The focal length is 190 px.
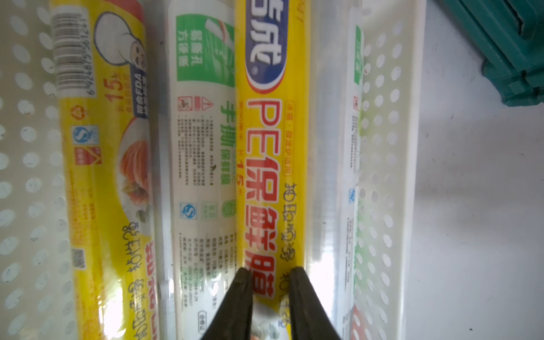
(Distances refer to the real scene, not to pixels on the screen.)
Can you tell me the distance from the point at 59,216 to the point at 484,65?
431 mm

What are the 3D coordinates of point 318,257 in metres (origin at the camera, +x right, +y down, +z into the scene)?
(0.030, 0.052, 0.118)

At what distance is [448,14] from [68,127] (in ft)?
1.158

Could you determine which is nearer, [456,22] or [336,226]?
[336,226]

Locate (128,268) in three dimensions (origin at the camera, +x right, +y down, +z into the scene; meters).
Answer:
(-0.082, 0.054, 0.109)

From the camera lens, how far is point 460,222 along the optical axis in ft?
0.785

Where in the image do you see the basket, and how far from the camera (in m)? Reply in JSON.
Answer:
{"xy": [388, 176], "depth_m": 0.145}

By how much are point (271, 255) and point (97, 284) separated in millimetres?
97

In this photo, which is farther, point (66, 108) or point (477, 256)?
point (477, 256)

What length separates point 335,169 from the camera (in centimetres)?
11.6

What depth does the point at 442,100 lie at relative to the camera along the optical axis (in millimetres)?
221

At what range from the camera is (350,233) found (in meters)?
0.126

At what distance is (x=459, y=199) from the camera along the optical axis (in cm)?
23.6

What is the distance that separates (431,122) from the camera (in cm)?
22.0

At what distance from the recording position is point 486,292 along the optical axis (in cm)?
25.5

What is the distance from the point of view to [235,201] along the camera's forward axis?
10.9cm

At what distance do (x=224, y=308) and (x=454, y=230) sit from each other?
0.992ft

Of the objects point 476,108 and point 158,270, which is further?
point 476,108
